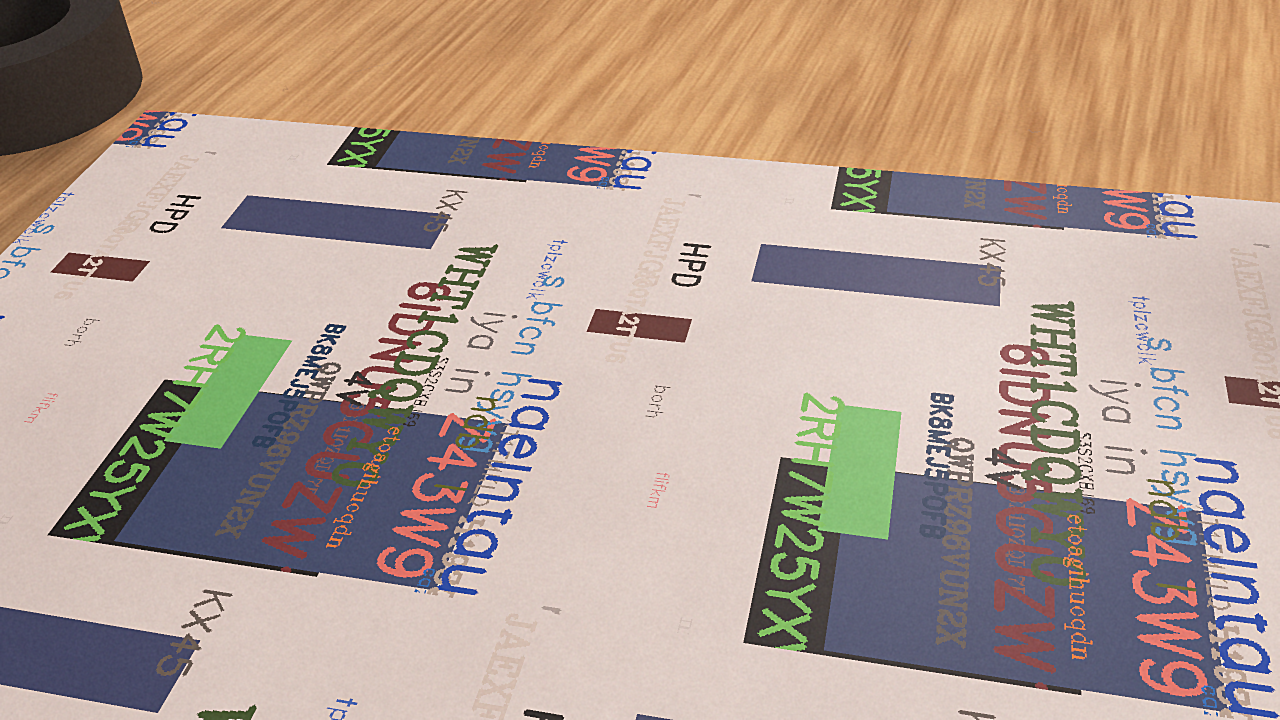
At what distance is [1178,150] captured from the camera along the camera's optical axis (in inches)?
10.02

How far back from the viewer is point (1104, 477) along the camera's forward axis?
175 millimetres

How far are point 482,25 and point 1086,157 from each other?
0.465ft

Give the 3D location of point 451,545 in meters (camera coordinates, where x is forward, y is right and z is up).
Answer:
(0.171, -0.025, -0.024)

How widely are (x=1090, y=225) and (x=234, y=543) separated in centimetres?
14.6

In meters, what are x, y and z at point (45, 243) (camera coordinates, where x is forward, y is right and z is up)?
(0.228, -0.104, 0.020)

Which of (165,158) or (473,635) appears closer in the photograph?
(473,635)

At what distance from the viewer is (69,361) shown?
0.666 feet

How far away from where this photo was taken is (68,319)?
0.21m

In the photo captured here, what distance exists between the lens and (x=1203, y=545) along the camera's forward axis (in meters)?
0.17

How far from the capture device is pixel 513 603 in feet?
0.53

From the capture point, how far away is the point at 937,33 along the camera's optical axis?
29.6 cm

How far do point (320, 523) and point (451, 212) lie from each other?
74 mm

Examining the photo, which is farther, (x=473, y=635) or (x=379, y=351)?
(x=379, y=351)

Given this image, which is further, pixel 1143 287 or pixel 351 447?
pixel 1143 287

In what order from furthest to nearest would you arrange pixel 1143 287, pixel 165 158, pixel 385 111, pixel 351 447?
pixel 385 111 > pixel 165 158 > pixel 1143 287 > pixel 351 447

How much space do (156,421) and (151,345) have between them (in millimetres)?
19

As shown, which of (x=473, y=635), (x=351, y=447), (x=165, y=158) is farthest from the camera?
(x=165, y=158)

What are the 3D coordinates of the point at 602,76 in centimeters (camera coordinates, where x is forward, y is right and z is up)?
(28.7, -0.8, 6.3)

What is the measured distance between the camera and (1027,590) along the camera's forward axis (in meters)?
0.16

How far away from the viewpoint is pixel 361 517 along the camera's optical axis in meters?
0.17

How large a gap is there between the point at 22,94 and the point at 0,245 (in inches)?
1.50

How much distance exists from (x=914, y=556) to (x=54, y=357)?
13.5cm
